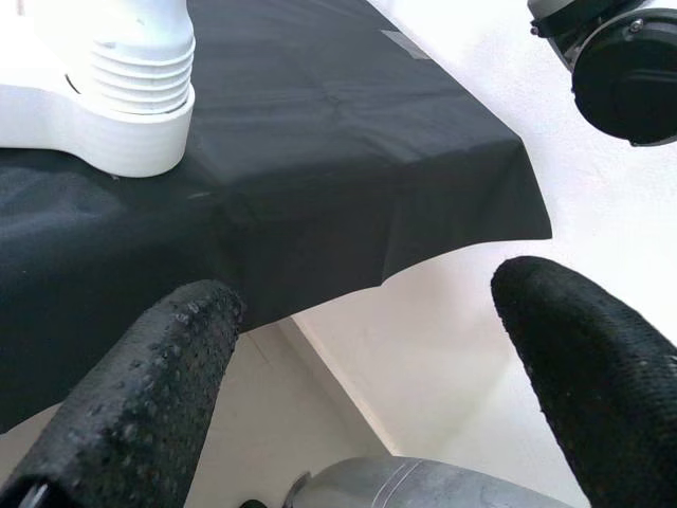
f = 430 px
Camera distance of the spot at pixel (25, 146)?
Answer:
Around 24.0 cm.
Camera distance of the spot at pixel (277, 47)?
Answer:
Around 44.7 cm.
Camera distance of the spot at pixel (96, 54)?
Answer:
Around 19.2 cm.
Camera distance of the spot at pixel (170, 485)?
Answer:
Around 6.4 cm.
Camera distance of the spot at pixel (319, 417)?
Answer:
Around 87.3 cm.
